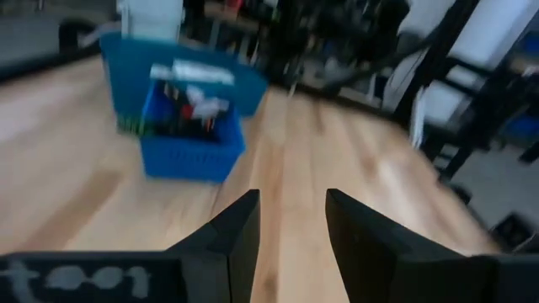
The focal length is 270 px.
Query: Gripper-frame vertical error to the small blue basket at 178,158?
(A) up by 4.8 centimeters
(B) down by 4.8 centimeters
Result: (B) down by 4.8 centimeters
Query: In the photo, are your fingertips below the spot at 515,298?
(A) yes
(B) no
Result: (B) no
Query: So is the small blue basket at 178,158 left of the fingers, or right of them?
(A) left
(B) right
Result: (A) left
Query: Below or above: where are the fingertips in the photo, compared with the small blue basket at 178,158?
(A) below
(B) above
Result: (A) below
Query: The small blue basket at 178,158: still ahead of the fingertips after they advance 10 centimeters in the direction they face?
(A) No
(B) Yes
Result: (B) Yes
